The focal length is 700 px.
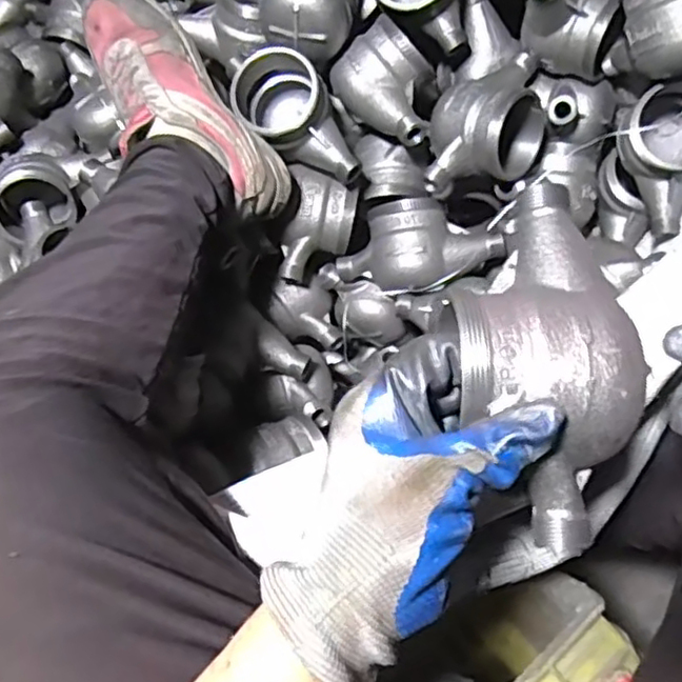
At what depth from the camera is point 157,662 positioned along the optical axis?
27.9 centimetres

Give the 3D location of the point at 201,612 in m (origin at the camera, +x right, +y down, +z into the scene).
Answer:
(-0.060, 0.117, 0.299)

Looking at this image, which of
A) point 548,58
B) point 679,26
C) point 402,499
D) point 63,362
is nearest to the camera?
point 402,499

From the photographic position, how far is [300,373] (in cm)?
64.0

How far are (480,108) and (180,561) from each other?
451 millimetres

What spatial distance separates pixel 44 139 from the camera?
2.435 feet

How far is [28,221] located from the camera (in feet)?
2.170

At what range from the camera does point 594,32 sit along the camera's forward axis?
598mm

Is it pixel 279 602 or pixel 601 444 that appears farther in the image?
pixel 601 444

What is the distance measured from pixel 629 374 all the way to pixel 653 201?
1.375 ft

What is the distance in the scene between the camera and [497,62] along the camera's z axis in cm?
65.9

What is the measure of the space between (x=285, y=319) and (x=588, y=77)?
1.184 ft

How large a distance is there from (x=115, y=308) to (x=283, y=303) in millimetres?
323

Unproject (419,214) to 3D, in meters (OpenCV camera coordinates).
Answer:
(0.073, -0.118, 0.645)

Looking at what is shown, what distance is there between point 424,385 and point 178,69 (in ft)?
1.293

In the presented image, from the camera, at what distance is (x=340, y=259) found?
26.65 inches

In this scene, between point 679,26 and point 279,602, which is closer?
point 279,602

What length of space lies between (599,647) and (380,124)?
1.484ft

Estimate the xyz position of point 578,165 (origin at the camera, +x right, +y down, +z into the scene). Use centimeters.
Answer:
(22.8, -16.8, 66.8)

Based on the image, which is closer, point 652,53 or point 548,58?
point 652,53

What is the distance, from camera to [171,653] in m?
0.284

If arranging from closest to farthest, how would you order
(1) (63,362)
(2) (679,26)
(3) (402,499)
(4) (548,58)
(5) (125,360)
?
(3) (402,499), (1) (63,362), (5) (125,360), (2) (679,26), (4) (548,58)

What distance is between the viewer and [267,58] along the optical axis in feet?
1.958
